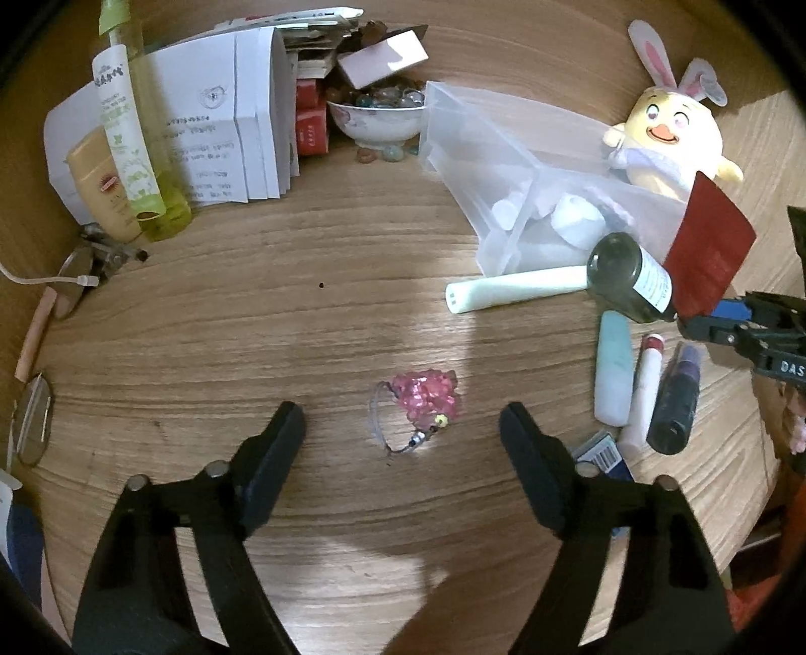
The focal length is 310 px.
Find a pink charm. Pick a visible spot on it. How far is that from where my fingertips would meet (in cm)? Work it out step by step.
Where the fingertips would meet: pixel (402, 407), depth ≈ 13.1 cm
Pink charm: pixel (426, 394), depth ≈ 13.1 cm
Forward = object depth - fingertip depth = 13.1 - 13.1 = 0.0 cm
Right of the fingertips ≈ 1.1 cm
Down from the fingertips ≈ -0.5 cm
Total distance = √(forward² + right² + down²) = √(0.0² + 1.1² + (-0.5)²) = 1.2 cm
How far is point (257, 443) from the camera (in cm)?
8.0
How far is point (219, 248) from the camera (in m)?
0.175
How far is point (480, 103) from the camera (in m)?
0.211
